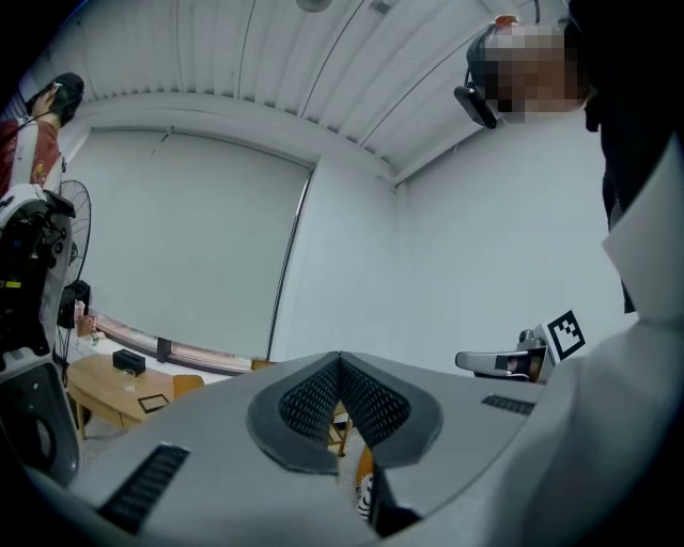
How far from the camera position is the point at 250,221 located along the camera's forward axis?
1.216m

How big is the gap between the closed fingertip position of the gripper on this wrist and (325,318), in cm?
117.9

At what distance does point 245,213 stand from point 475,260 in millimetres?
1834

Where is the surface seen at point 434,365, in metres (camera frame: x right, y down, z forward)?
(0.718, 0.706, 1.024)

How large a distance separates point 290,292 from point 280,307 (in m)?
0.135

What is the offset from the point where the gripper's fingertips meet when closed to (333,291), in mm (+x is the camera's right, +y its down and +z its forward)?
(-56, 94, 1195)

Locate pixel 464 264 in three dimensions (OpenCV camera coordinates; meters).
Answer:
(0.930, -0.065, 1.031)

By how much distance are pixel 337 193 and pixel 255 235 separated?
831mm

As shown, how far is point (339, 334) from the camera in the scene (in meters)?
1.276

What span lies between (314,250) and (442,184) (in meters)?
1.391

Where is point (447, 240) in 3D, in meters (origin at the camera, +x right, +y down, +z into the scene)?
(0.901, -0.271, 1.196)

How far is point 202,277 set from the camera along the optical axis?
1.004 m

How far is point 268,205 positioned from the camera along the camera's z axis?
1303 mm

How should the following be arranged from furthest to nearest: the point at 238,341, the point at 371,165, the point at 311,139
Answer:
the point at 371,165 → the point at 311,139 → the point at 238,341

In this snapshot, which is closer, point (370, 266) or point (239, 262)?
point (239, 262)

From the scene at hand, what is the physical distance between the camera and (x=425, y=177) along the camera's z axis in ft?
4.952

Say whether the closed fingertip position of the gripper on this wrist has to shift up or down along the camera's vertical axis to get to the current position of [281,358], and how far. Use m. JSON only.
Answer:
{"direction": "down", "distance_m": 0.558}

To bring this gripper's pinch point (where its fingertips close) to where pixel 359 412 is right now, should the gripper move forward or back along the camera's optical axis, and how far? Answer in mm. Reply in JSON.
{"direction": "back", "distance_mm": 31}

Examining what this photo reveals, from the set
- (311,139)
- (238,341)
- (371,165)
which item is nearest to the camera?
(238,341)

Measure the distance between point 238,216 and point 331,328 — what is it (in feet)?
3.956

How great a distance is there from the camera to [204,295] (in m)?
0.998

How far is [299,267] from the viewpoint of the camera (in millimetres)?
1198

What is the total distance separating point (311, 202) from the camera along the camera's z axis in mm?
1314

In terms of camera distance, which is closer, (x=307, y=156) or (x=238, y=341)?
(x=238, y=341)

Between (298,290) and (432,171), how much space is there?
1.814 m

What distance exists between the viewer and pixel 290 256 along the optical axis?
1267 mm
